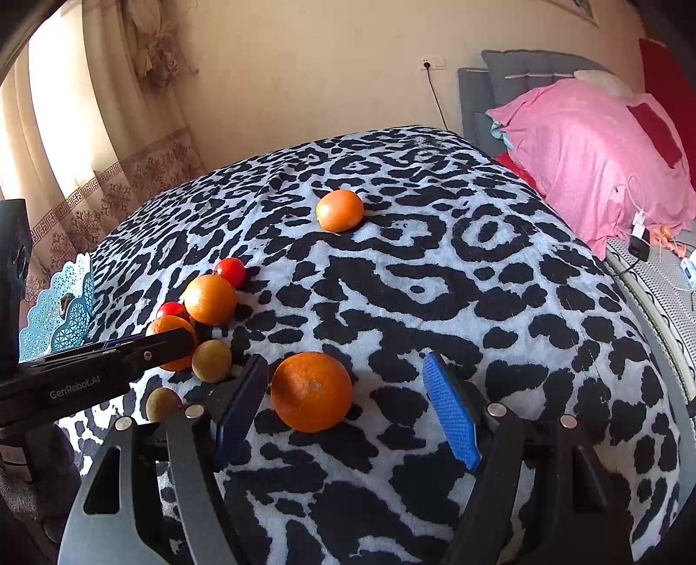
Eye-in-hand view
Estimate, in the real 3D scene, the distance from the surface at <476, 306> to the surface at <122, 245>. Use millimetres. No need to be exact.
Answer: 530
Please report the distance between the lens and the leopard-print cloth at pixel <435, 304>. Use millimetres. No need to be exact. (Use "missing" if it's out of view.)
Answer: 160
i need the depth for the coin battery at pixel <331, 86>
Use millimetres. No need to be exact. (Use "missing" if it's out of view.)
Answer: missing
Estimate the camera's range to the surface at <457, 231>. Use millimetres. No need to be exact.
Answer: 202
